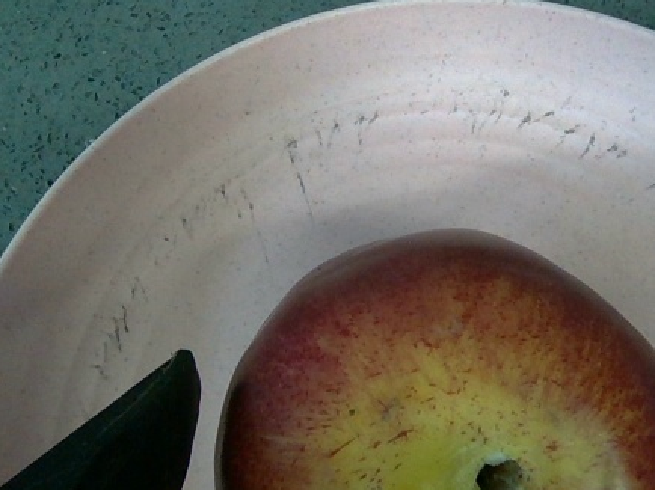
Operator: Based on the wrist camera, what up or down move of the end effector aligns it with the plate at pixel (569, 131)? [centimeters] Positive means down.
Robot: -1.3
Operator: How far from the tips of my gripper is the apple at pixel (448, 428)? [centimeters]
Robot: 2.8
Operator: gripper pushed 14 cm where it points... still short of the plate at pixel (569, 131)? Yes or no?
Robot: no
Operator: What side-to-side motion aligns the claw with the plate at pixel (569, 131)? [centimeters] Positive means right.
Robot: 4.5
